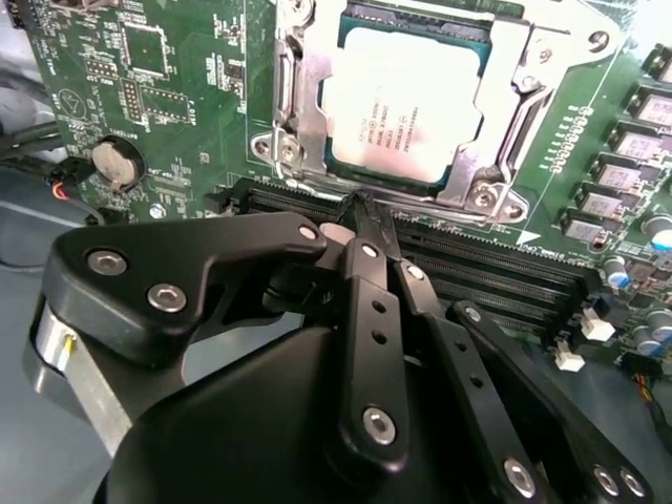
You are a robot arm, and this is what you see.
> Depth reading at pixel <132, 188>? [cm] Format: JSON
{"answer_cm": 19.1}
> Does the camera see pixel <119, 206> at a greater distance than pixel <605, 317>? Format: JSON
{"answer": true}
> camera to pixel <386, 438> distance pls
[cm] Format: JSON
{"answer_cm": 6.4}
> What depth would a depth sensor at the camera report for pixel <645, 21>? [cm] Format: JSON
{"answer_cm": 10.5}
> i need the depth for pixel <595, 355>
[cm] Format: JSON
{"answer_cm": 17.9}
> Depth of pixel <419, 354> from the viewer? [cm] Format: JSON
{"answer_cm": 10.1}
